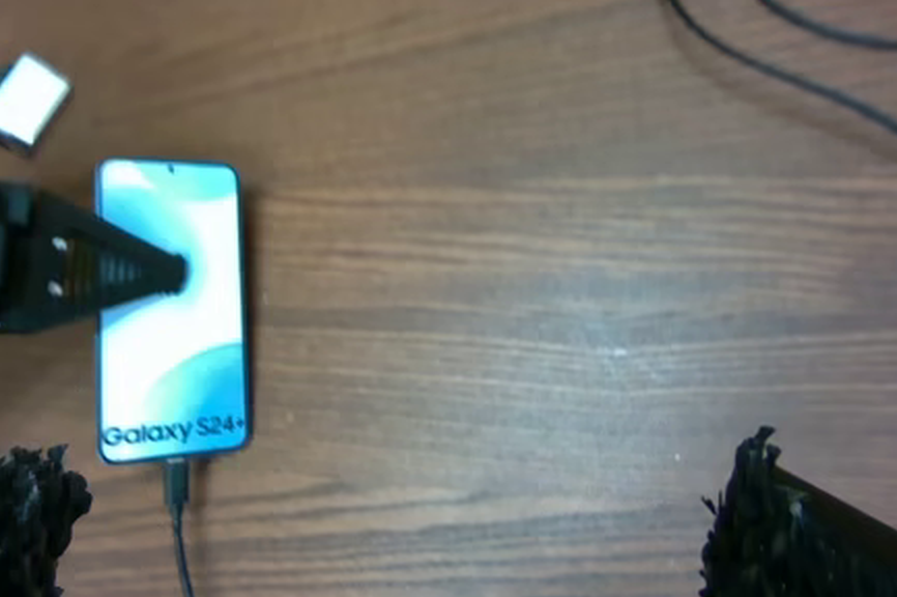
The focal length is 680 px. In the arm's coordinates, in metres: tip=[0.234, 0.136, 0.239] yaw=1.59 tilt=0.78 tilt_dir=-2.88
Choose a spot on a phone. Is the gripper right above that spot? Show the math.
Phone: at (172, 338)
Spot straight below the gripper: (521, 474)
Error right in the picture ≈ -0.176 m
Error up in the picture ≈ 0.066 m
Picture right, in the arm's axes = (cos(yaw), sin(yaw)) = (cos(1.59), sin(1.59)) = (-0.019, 1.000)
Picture up, in the arm's axes = (-sin(yaw), cos(yaw)) = (-1.000, -0.019)
Move = error right * picture right + error up * picture up = -0.176 * (-0.019, 1.000) + 0.066 * (-1.000, -0.019) = (-0.063, -0.177) m
New position = tip + move = (0.234, 0.136) + (-0.063, -0.177) = (0.171, -0.041) m
Distance to move = sqrt((-0.063)^2 + (-0.177)^2) = 0.188 m
Lined up (within 0.02 m)? 0.188 >= 0.02, so no
